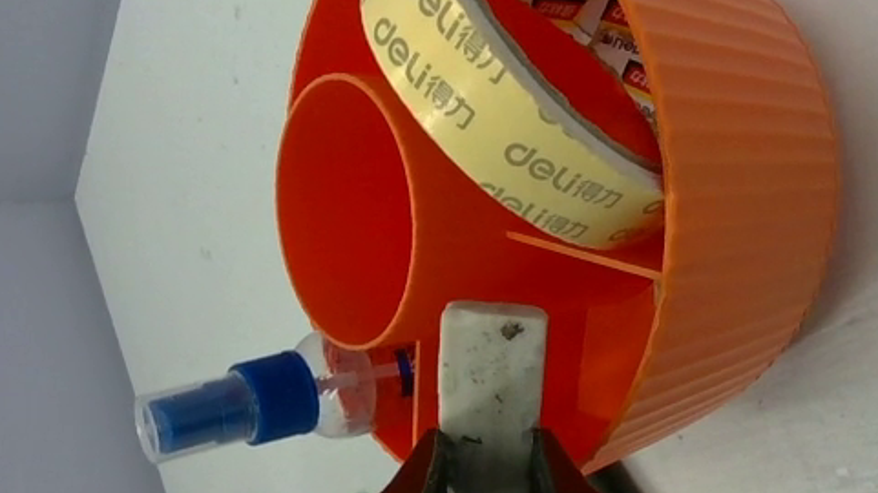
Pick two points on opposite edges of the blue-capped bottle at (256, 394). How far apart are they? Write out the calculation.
Physical size ≈ 6.9 cm
Opposite edges: (136, 411), (411, 373)
Size in pixels = sqrt((411 - 136)^2 + (411 - 373)^2) = 278 px
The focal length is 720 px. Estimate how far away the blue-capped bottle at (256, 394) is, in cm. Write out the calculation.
Distance = focal length * physical size / size in pixels = 720 * 6.9 / 278 = 17.9 cm
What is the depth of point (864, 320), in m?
0.20
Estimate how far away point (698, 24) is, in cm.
13.7
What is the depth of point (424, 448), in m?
0.14
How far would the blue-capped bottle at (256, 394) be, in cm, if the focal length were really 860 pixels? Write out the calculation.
Distance = focal length * physical size / size in pixels = 860 * 6.9 / 278 = 21.3 cm
